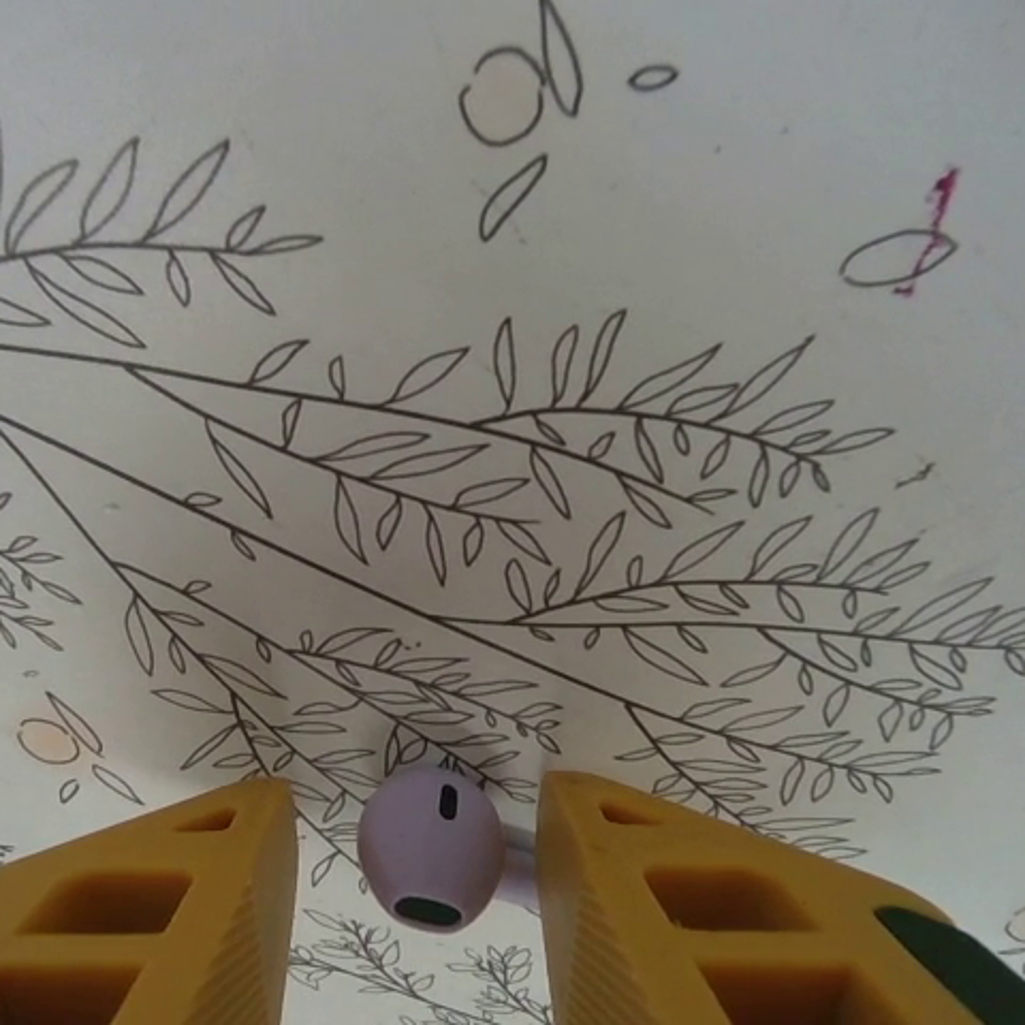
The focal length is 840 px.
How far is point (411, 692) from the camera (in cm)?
8.8
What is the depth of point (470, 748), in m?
0.091
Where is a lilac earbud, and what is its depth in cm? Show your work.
Pixel: (436, 859)
Opposite edges: (417, 767), (465, 923)
Size in the image = √((465 - 417)² + (923 - 767)²) = 163 px
Actual size ≈ 1.6 cm
Distance from the camera = focal length · actual size / size in the image = 840 · 1.6 / 163 = 8.2 cm
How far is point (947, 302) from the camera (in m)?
0.061
